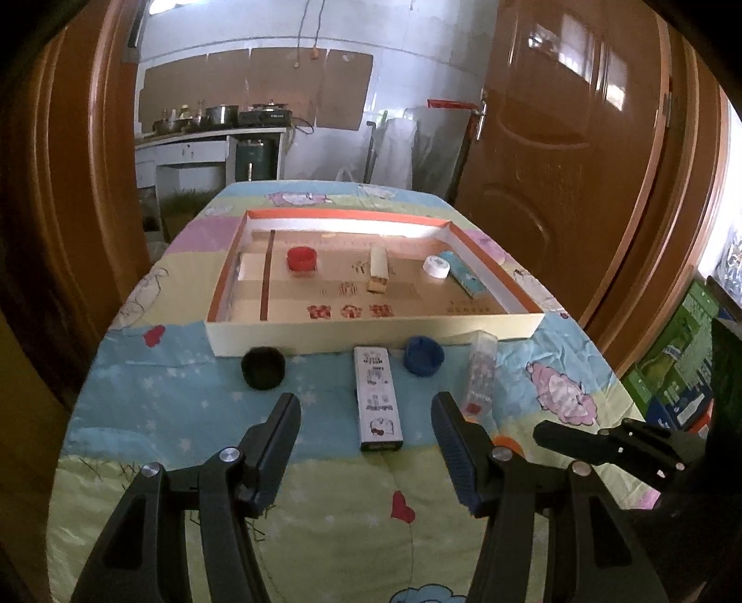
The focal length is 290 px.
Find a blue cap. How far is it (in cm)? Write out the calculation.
Pixel: (423, 355)
Edge pixels: (405, 349), (441, 364)
Size in the image = √((441 − 405)² + (364 − 349)²) = 39 px
Actual size ≈ 3.0 cm
Distance = focal length × actual size ÷ size in the image = 290 × 3.0 ÷ 39 = 22.3 cm
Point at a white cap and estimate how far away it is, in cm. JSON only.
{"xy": [436, 266], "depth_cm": 30.9}
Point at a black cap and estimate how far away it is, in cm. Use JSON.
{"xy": [264, 365], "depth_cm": 18.0}
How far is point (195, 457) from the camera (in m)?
0.128
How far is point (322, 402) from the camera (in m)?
0.178
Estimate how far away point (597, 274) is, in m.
0.480
